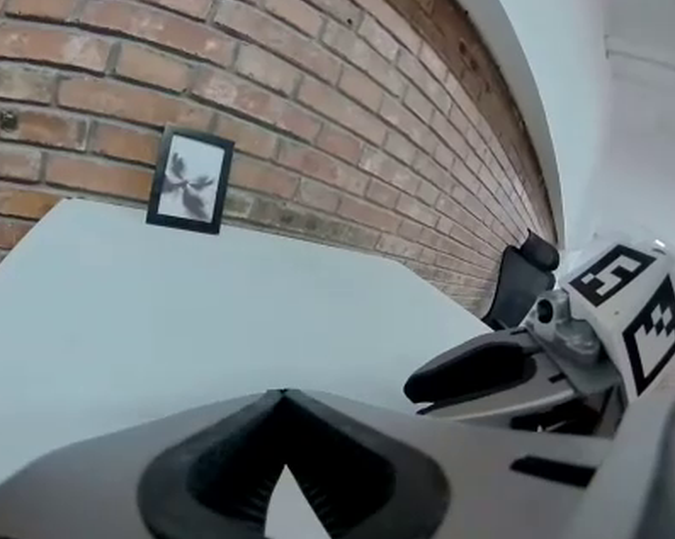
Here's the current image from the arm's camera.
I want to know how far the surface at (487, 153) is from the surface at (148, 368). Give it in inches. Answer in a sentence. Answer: The distance separating the surface at (487, 153) and the surface at (148, 368) is roughly 42.1 inches.
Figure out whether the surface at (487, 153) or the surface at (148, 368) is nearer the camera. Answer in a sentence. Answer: Comparing the surface at (148, 368) and the surface at (487, 153), the smaller distance from the camera belongs to the surface at (148, 368).
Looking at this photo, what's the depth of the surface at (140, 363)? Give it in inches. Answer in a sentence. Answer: The surface at (140, 363) appears at a camera distance of 5.2 inches.
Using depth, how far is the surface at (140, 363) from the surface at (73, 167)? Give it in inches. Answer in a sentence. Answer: A string stretched from the surface at (140, 363) to the surface at (73, 167) would measure 13.1 inches.
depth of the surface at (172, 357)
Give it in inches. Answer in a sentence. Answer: The camera depth at the surface at (172, 357) is 5.9 inches.
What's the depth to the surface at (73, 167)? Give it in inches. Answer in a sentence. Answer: The camera sees the surface at (73, 167) at a depth of 8.9 inches.
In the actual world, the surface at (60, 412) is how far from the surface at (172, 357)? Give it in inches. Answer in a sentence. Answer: The surface at (172, 357) lies at a distance from the surface at (60, 412) of about 3.2 inches.
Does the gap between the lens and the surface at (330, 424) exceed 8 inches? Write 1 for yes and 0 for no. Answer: 0
